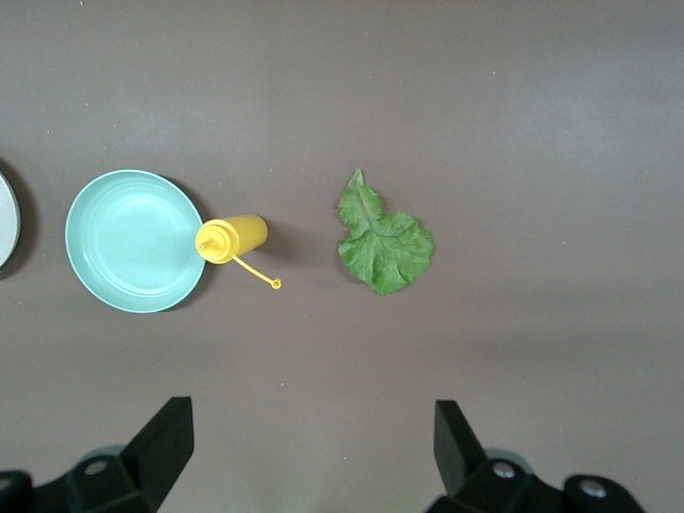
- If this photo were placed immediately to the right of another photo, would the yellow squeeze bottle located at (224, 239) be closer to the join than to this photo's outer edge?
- Yes
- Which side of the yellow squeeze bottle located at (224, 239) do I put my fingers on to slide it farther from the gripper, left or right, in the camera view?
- Right
